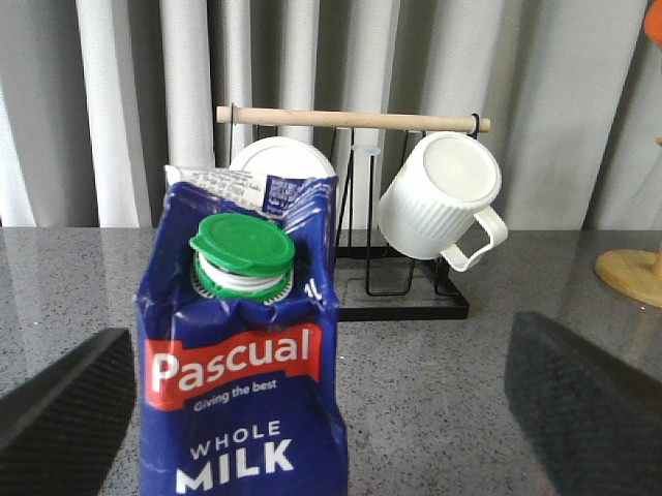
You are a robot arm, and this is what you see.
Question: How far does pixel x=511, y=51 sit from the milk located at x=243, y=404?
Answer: About 58.7 cm, straight-line.

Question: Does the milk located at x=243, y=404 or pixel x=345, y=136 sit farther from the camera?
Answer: Pixel x=345, y=136 is more distant.

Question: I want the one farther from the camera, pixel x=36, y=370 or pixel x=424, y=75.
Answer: My answer is pixel x=424, y=75.

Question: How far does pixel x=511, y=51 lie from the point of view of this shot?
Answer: Maybe 61.8 cm.

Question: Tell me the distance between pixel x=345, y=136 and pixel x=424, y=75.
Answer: I get 12.8 cm.

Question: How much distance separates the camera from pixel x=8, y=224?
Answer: About 59.6 cm.

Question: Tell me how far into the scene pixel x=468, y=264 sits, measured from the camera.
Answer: Close to 44.3 cm.

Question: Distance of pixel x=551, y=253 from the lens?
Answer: 63.8 cm, roughly.

